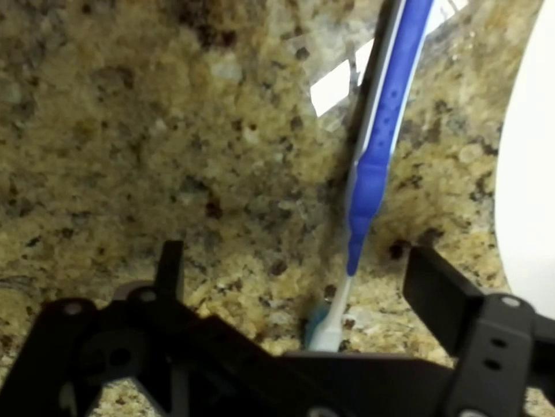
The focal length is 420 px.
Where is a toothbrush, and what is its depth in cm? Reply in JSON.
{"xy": [399, 50], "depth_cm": 13.1}
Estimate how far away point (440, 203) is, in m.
0.16
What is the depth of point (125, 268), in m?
0.17
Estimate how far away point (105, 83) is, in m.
0.14
